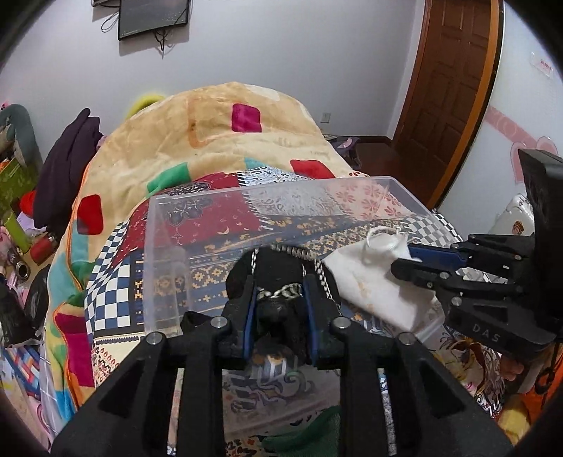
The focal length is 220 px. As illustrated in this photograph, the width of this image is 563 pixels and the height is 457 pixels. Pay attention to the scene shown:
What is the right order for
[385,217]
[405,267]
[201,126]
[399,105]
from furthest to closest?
1. [399,105]
2. [201,126]
3. [385,217]
4. [405,267]

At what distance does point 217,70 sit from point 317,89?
75.2cm

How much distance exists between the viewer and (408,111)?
1648mm

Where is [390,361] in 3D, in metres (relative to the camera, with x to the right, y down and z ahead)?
(0.040, 0.049, 0.061)

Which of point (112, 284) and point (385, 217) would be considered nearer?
point (112, 284)

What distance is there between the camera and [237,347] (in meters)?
0.066

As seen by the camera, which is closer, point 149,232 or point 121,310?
point 149,232

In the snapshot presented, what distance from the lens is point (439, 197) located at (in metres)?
1.072

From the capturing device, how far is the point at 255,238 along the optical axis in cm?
23.5

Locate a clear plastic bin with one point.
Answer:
[154, 246]

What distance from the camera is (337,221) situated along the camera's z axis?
0.258 meters

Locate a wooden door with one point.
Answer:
(447, 88)

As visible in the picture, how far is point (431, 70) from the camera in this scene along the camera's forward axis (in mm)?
1191

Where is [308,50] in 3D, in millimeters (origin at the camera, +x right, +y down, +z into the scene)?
(177, -1206, 1100)

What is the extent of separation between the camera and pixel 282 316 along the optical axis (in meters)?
0.100

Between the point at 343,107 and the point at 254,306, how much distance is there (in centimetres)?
188.5

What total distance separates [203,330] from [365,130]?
221.0 centimetres

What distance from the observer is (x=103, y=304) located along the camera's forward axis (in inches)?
5.68

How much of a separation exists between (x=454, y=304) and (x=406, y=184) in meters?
1.768
